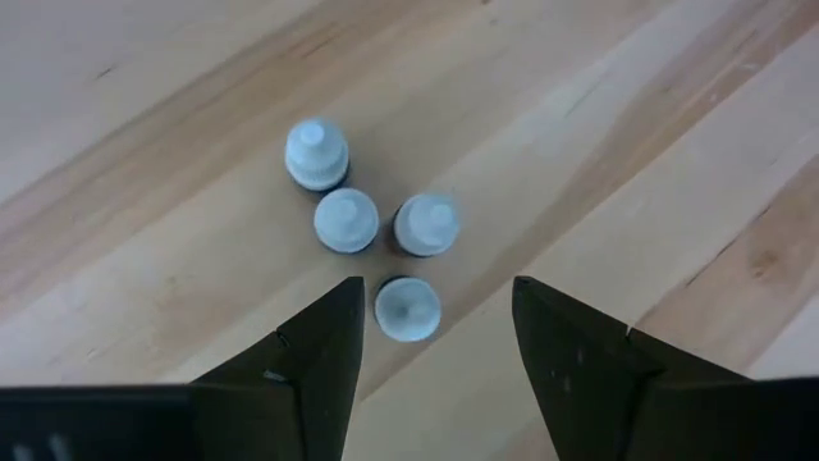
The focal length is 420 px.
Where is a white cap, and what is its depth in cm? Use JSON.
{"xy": [407, 302], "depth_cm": 11.2}
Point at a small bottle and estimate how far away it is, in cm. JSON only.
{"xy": [316, 151], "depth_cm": 10.5}
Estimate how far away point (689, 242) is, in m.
0.165
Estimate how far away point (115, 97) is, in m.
0.141
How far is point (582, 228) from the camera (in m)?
0.159
